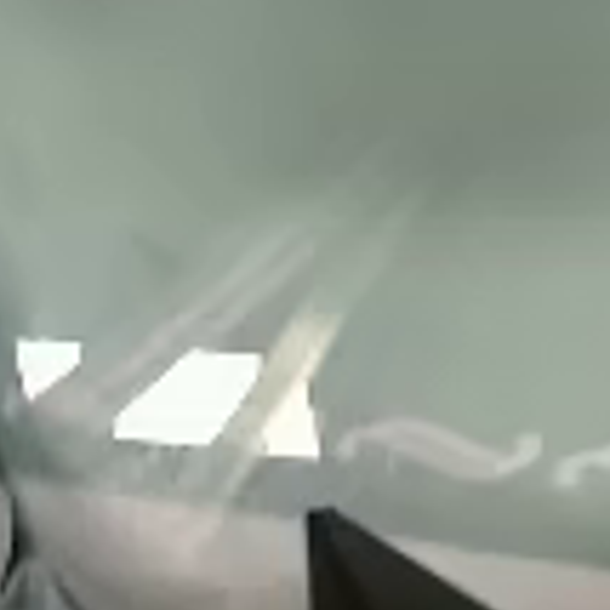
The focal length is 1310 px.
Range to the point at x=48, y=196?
23.6 centimeters.

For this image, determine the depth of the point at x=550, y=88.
It's roughly 18.6 centimeters from the lens.

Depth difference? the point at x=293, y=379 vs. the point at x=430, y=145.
Something like 3.3 centimeters.

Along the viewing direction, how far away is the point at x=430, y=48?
19.1 centimeters, roughly.

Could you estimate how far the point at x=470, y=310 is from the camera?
I'd say 20.9 centimeters.

